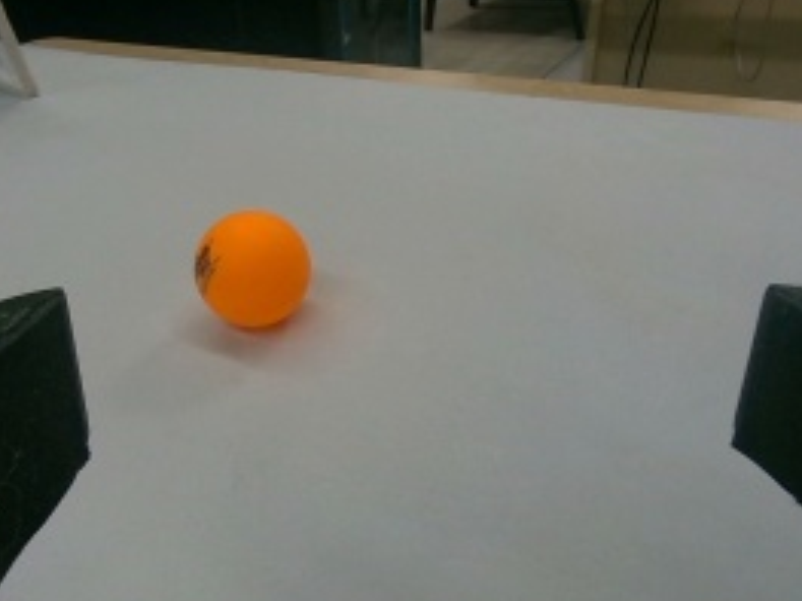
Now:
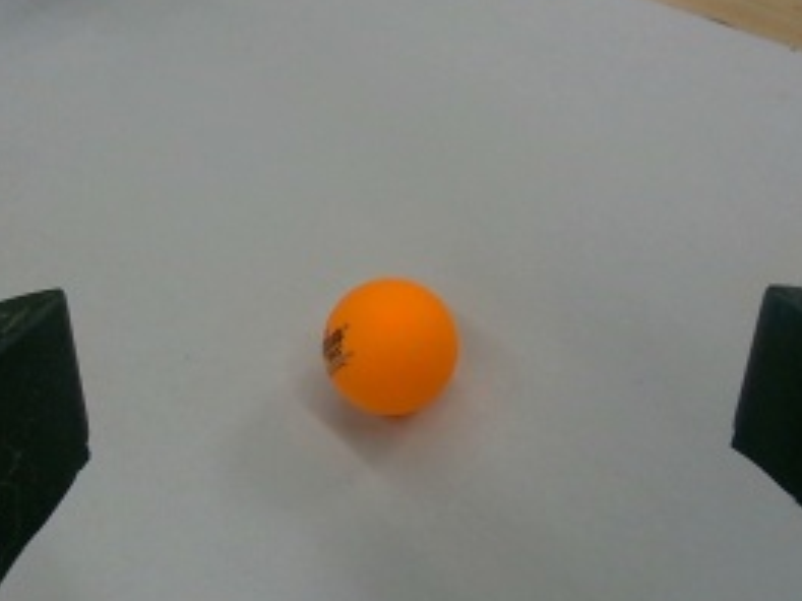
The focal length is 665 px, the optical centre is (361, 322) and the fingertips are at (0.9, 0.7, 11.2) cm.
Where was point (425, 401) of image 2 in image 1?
[290, 310]
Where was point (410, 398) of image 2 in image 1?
[275, 302]
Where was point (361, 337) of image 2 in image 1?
[224, 244]
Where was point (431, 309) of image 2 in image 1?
[283, 228]
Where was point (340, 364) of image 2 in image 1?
[210, 272]
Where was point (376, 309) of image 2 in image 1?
[236, 228]
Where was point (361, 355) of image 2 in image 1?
[226, 258]
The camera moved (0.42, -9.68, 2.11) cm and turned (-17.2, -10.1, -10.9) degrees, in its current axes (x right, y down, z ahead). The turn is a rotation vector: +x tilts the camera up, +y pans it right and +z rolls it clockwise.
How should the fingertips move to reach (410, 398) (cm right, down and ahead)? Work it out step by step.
In image 1: (275, 302)
Lens distortion: small
Without the rotation = (275, 302) rotated by (17.2, 10.1, 10.9) degrees = (417, 90)
Shift in y = 90 - 398 = -308 px
Pixels from centre = 90 - 322 = -232 px
Depth = (focal length * move down - pixels from centre * move ahead) / shift = (665 * (-9.68) - (-232) * 2.11) / (-308) = (-6437.2 - (-489.52)) / (-308) = -5947.68 / (-308) = 19.3 cm
Right of the camera = (x - centre x) * depth / focal length = (410 - 361) * 19.3 / 665 = 1.4 cm
Down from the camera = (y - centre y) * depth / focal length = (398 - 322) * 19.3 / 665 = 2.2 cm
Offset = (right, down, depth) - fingertips = (1.4, 2.2, 19.3) - (0.9, 0.7, 11.2) = (0.5, 1.5, 8.1) cm
Is that point where the fingertips would close? no
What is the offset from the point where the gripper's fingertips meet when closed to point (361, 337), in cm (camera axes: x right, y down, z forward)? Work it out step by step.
In image 1: (224, 244)
Lens distortion: small
Without the rotation = (224, 244) rotated by (17.2, 10.1, 10.9) degrees = (375, 16)
Shift in y = 16 - 337 = -321 px
Pixels from centre = 16 - 322 = -306 px
Depth = (focal length * move down - pixels from centre * move ahead) / shift = (665 * (-9.68) - (-306) * 2.11) / (-321) = (-6437.2 - (-645.66)) / (-321) = -5791.54 / (-321) = 18.0 cm
Right of the camera = (x - centre x) * depth / focal length = (361 - 361) * 18.0 / 665 = 0.0 cm
Down from the camera = (y - centre y) * depth / focal length = (337 - 322) * 18.0 / 665 = 0.4 cm
Offset = (right, down, depth) - fingertips = (0.0, 0.4, 18.0) - (0.9, 0.7, 11.2) = (-0.9, -0.3, 6.8) cm
Is that point where the fingertips would close? no
